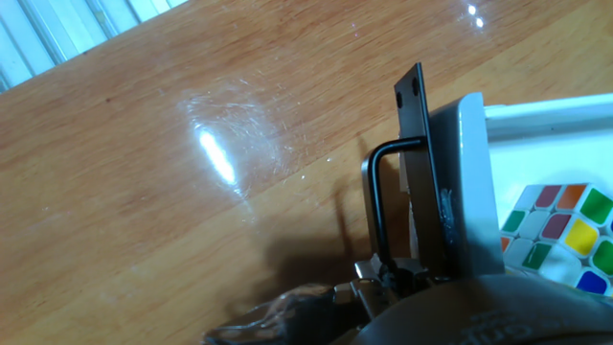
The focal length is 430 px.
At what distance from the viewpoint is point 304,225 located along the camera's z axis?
36.0 cm

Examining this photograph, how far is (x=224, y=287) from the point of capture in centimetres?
34.9

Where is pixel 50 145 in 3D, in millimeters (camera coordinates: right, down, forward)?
(-202, -23, 335)

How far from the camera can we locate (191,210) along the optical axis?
0.35 metres

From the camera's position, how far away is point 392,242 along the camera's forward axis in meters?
0.37

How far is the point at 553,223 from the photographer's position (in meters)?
0.23

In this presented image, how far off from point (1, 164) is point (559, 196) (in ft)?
1.25

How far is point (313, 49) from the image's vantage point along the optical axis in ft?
1.21

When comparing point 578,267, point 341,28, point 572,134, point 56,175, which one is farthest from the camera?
point 341,28

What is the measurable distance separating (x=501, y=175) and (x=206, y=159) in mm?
219

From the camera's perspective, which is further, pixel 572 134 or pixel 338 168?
pixel 338 168

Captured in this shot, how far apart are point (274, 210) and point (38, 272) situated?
18.4cm

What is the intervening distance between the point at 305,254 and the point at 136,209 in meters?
0.14

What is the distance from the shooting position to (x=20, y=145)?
332mm

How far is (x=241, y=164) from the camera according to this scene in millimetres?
355

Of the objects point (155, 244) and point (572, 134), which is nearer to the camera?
point (572, 134)

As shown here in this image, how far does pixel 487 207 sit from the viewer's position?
0.16m

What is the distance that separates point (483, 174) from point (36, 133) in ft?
1.07

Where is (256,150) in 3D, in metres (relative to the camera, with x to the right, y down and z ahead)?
(-0.047, -0.020, 0.357)

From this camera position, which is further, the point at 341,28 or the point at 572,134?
the point at 341,28

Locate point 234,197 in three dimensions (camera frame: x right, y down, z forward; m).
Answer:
(-0.064, 0.018, 0.353)

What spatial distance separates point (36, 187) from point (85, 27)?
130mm

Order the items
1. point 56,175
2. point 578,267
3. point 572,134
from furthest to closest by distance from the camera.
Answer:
1. point 56,175
2. point 572,134
3. point 578,267
